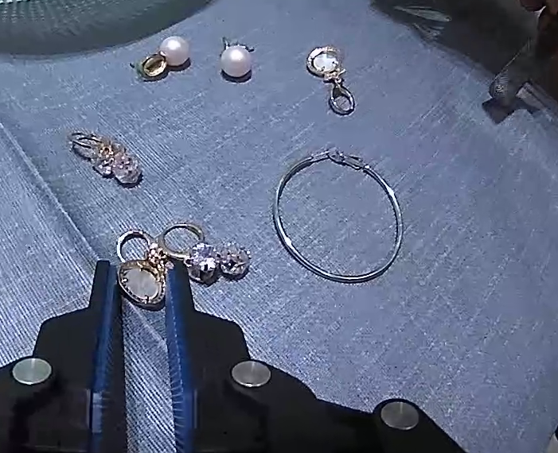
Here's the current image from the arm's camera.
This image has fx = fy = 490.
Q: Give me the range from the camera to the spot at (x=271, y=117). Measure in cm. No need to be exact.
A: ~17 cm
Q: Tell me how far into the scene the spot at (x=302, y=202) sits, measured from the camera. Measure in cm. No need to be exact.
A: ~16 cm
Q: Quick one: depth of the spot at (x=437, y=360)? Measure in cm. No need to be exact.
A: ~14 cm
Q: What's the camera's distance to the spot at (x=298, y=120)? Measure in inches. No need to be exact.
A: ~7 in
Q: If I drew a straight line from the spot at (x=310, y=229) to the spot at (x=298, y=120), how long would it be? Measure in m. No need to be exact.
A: ~0.04 m
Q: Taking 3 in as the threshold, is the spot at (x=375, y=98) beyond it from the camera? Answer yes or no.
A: yes
